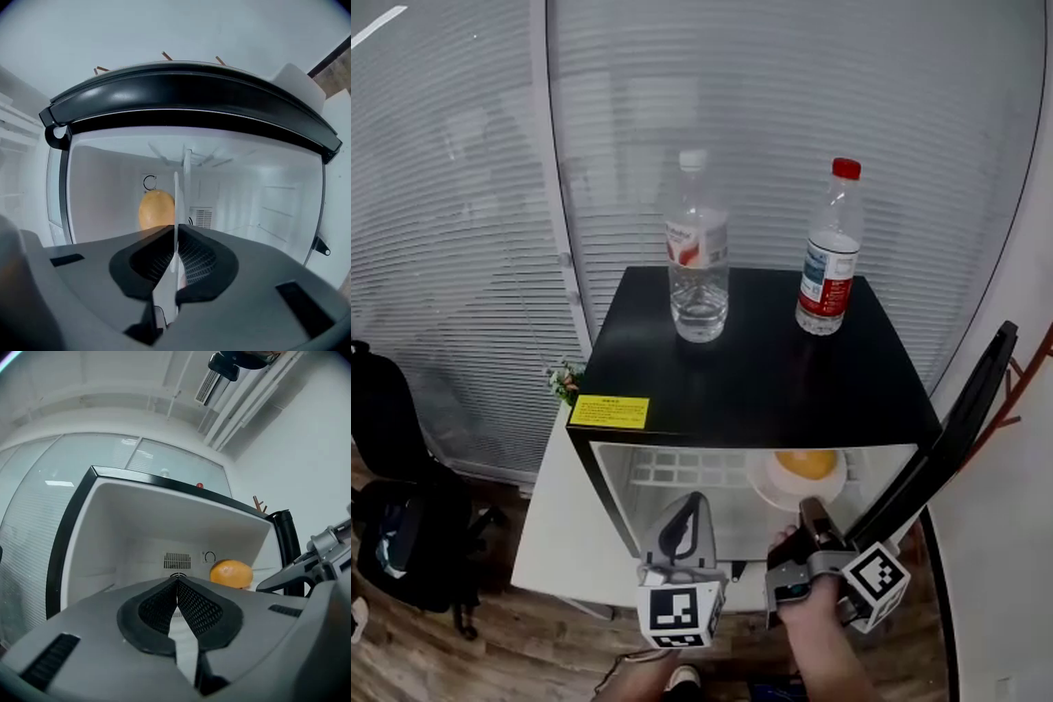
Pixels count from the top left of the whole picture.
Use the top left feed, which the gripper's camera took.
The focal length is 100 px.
depth of the food at pixel (x=155, y=209) (cm): 13.1
camera depth of the spot at pixel (x=202, y=217) (cm): 28.9
the spot at pixel (x=240, y=181) vs the spot at pixel (x=153, y=153) depth delta (cm): 13.4
